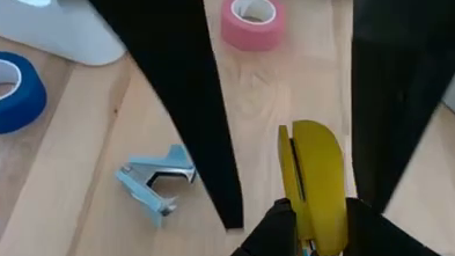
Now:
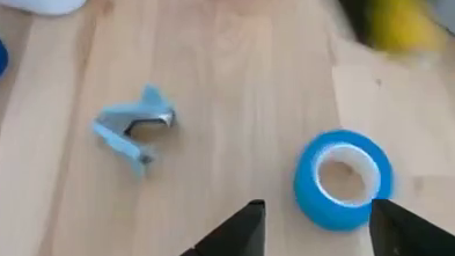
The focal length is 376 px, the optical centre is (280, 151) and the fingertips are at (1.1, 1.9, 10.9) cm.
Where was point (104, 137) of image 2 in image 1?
[127, 185]
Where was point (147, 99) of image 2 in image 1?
[172, 154]
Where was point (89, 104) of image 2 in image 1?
[116, 153]
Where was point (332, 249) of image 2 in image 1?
out of view
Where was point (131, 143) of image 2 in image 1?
[152, 194]
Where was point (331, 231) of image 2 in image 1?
out of view
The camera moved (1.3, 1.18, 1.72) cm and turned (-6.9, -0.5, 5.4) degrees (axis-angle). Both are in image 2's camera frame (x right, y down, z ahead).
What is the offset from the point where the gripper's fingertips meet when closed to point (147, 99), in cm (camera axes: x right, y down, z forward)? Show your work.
Match in image 1: (172, 154)
Lens distortion: small
Corrected for the turn = (172, 154) rotated by (6.9, 0.5, -5.4) degrees = (174, 119)
Parallax in x = 174 - 147 = 27 px
Pixels from centre = 174 - 280 = -106 px
Depth = (focal length · move right - pixels from centre · move ahead) / parallax = (376 · 1.3 - (-106) · 1.72) / 27 = (488.8 - (-182.32)) / 27 = 671.12 / 27 = 24.9 cm
Right of the camera = (x - centre x) · depth / focal length = (147 - 280) · 24.9 / 376 = -8.8 cm
Down from the camera = (y - centre y) · depth / focal length = (99 - 151) · 24.9 / 376 = -3.4 cm
From the fingertips = (right, down, depth) - fingertips = (-8.8, -3.4, 24.9) - (1.1, 1.9, 10.9) = (-9.9, -5.3, 14.0) cm
If I closed now, would that point be between the fingertips? no
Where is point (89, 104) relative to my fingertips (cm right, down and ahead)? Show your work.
Match in image 1: (116, 153)
Lens distortion: small
Corrected for the turn = (116, 153) rotated by (6.9, 0.5, -5.4) degrees = (118, 123)
Parallax in x = 118 - 89 = 29 px
Pixels from centre = 118 - 280 = -162 px
Depth = (focal length · move right - pixels from centre · move ahead) / parallax = (376 · 1.3 - (-162) · 1.72) / 29 = (488.8 - (-278.64)) / 29 = 767.44 / 29 = 26.5 cm
Right of the camera = (x - centre x) · depth / focal length = (89 - 280) · 26.5 / 376 = -13.5 cm
Down from the camera = (y - centre y) · depth / focal length = (104 - 151) · 26.5 / 376 = -3.3 cm
From the fingertips = (right, down, depth) - fingertips = (-13.5, -3.3, 26.5) - (1.1, 1.9, 10.9) = (-14.6, -5.2, 15.6) cm
If I closed now, would that point be between the fingertips? no
